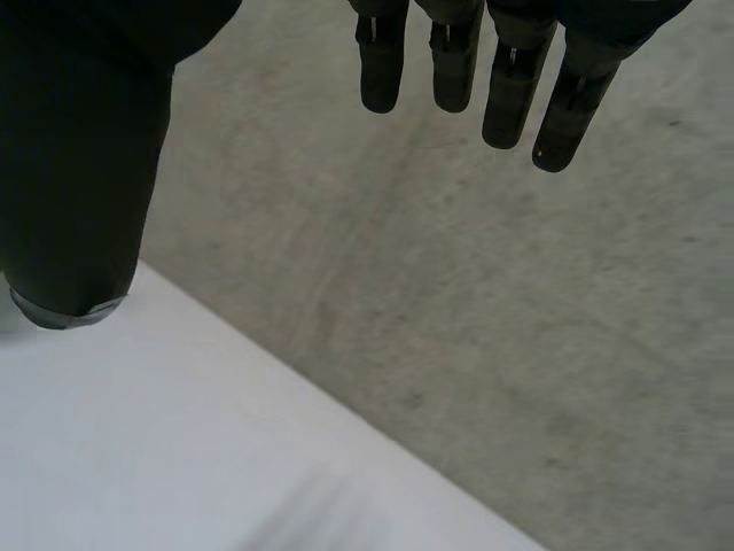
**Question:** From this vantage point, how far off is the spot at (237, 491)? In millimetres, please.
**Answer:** ~423 millimetres

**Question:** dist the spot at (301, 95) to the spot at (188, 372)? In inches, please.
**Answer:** ~18.0 inches

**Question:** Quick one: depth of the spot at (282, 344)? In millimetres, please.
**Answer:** ~740 millimetres

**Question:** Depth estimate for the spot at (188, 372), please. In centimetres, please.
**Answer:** ~56.9 centimetres

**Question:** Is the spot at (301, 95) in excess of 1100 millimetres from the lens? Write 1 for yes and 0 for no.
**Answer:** 0

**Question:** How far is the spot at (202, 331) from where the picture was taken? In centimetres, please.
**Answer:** ~69.5 centimetres

